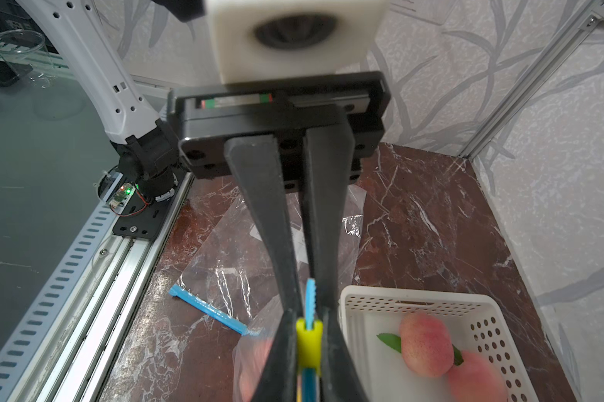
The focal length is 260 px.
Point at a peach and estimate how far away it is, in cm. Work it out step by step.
Location: (424, 332)
Edges: (401, 347), (451, 343)
Apparent span = √((451 - 401)² + (347 - 343)²) = 50 px
Physical span ≈ 6.9 cm
Depth = focal length × physical span / apparent span = 260 × 6.9 / 50 = 35.9 cm
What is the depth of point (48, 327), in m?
0.353
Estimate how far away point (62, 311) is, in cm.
36.6
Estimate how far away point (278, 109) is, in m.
0.111
